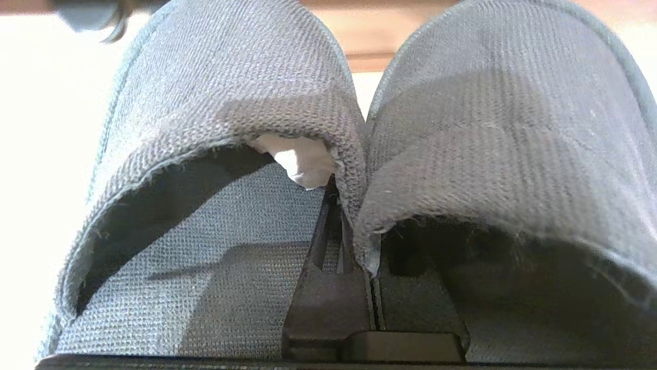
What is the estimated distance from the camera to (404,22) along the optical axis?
52.2cm

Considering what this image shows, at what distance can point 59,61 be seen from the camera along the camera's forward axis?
46.1 cm
